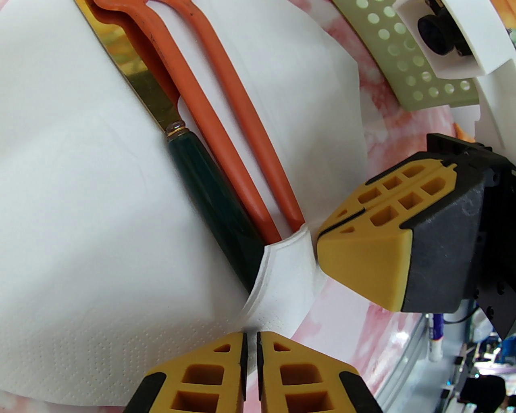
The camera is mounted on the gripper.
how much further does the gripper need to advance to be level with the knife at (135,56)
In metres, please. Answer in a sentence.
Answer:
In the gripper's forward direction, the gap from the tips to the knife at (135,56) measures 0.028 m.
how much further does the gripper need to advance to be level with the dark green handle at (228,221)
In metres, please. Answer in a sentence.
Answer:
In the gripper's forward direction, the gap from the tips to the dark green handle at (228,221) measures 0.014 m.
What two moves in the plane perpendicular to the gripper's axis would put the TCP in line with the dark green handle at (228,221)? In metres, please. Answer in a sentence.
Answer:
In gripper coordinates, pointing the fingers straight at the dark green handle at (228,221) calls for a shift of 0.002 m to the left and 0.039 m up.
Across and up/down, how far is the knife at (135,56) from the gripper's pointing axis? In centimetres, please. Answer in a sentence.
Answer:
To center the knife at (135,56) on the tool axis, the gripper moves 3.2 cm to the left and 9.4 cm up.
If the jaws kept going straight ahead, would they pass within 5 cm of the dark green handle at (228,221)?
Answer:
Yes
